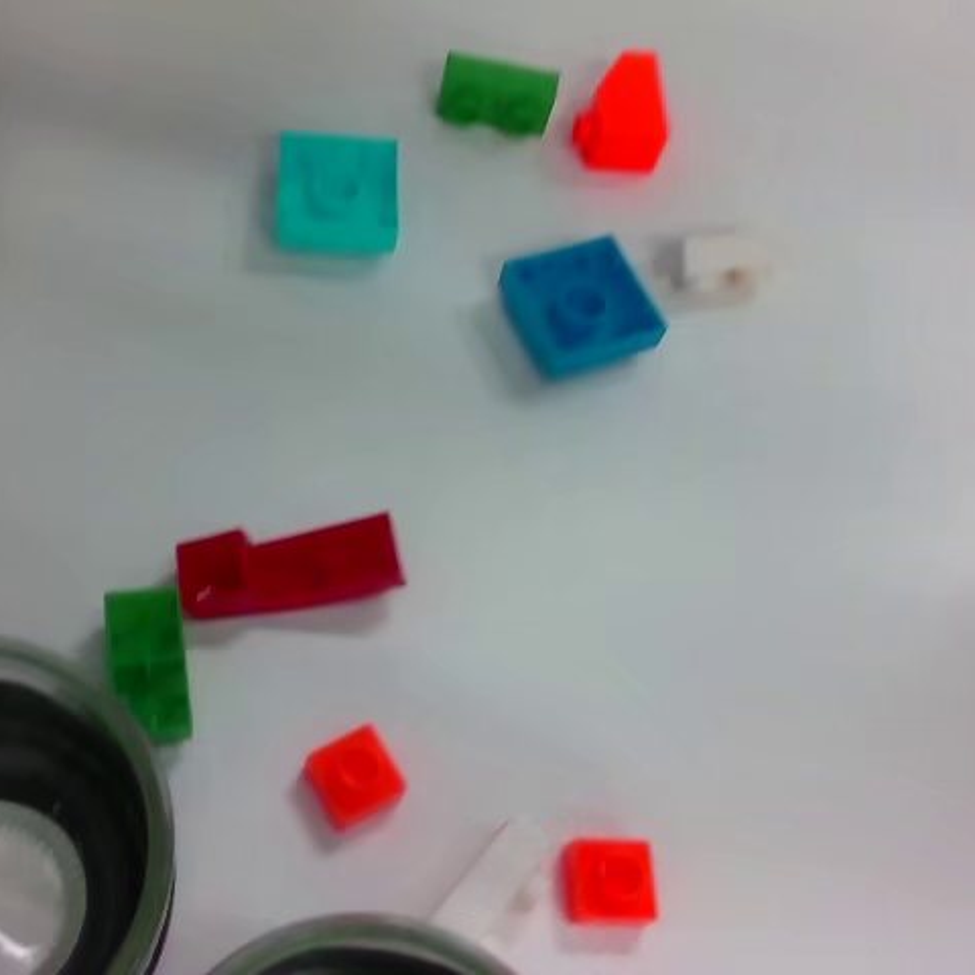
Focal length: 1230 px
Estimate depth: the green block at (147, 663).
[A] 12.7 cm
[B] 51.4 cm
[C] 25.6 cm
C
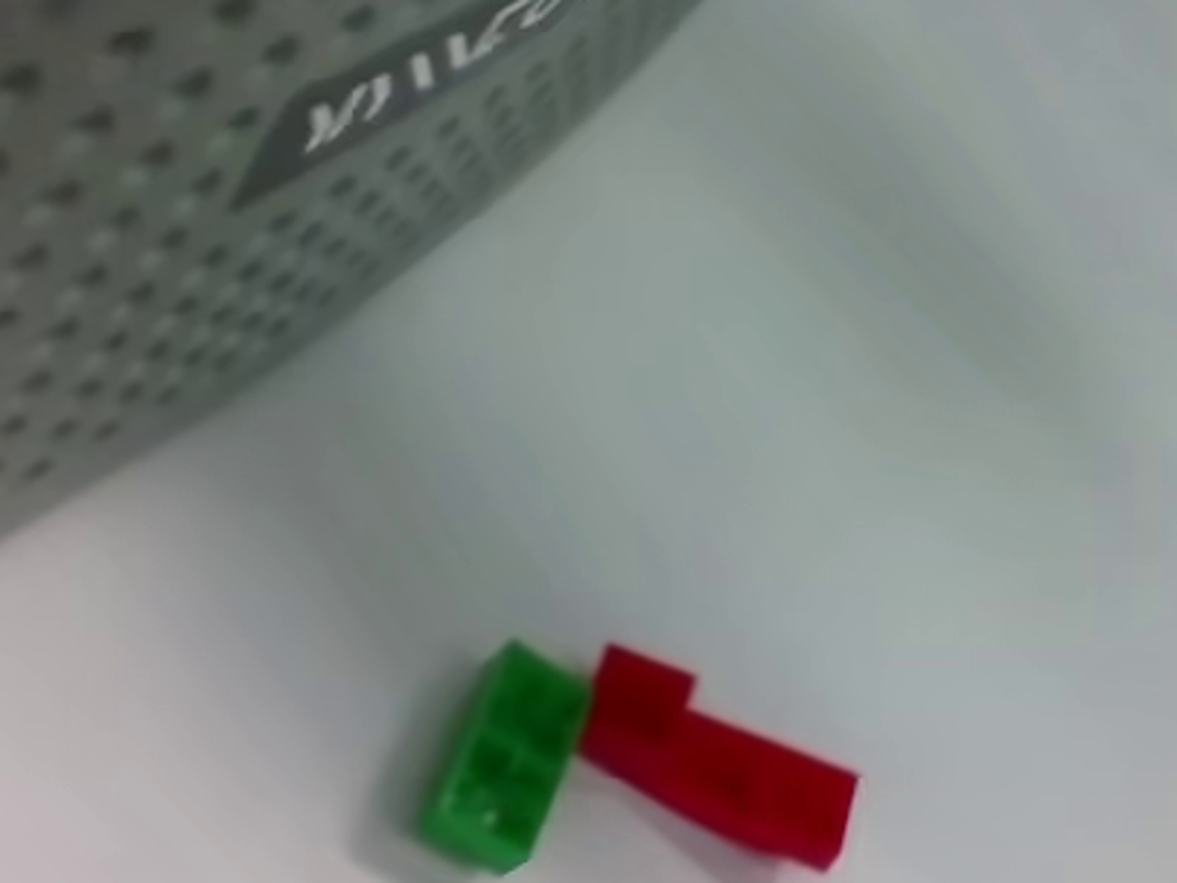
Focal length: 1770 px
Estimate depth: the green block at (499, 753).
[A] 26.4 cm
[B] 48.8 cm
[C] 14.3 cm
A
